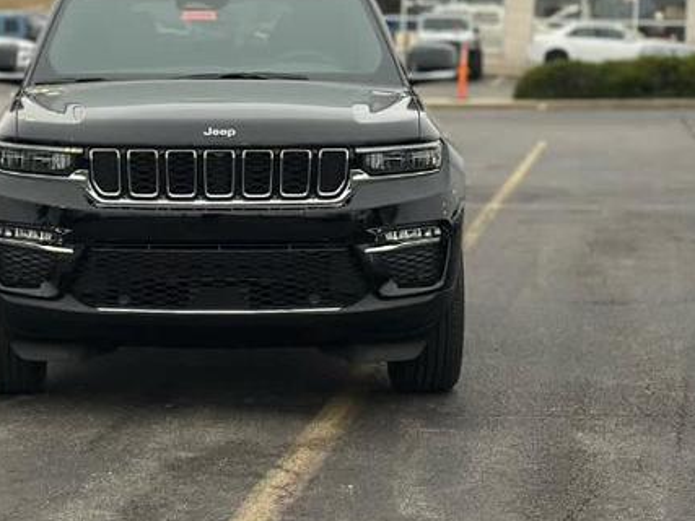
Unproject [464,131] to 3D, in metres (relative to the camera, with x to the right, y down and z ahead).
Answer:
(1.81, -2.01, 28.91)

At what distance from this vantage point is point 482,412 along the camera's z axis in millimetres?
7607

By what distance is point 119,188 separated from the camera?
22.8 feet

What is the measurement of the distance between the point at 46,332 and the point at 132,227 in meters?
0.57

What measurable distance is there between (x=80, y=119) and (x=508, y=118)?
26929mm

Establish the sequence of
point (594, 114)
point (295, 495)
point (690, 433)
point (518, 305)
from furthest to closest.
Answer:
point (594, 114)
point (518, 305)
point (690, 433)
point (295, 495)

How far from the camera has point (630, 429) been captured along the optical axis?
7365 millimetres

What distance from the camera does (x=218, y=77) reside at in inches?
317

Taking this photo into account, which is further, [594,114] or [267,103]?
[594,114]

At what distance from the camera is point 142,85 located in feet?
25.5

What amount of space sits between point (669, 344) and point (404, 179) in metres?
2.80

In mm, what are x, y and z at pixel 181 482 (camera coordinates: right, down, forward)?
(-562, 753, 6281)

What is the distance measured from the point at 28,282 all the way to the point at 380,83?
1.97m

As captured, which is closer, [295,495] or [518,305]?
[295,495]

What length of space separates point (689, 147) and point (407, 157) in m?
18.5

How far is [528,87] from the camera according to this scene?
38.7 m

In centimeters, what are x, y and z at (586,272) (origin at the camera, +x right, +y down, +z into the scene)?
(154, 8, 1215)

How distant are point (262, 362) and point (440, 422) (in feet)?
4.61

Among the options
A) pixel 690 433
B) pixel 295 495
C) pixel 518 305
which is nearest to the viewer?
pixel 295 495

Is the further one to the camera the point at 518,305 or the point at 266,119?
the point at 518,305

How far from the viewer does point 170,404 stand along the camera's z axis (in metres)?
7.58

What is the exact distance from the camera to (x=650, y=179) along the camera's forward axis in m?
19.8

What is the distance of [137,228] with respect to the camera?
6860mm
